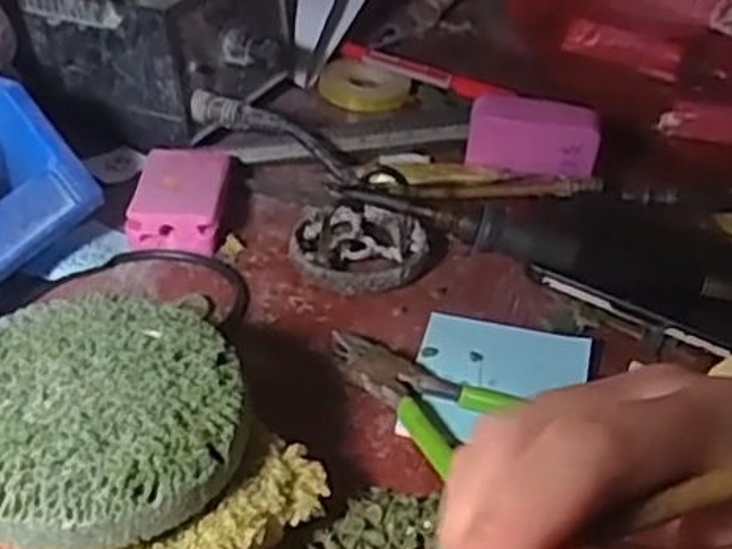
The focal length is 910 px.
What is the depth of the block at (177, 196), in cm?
48.2
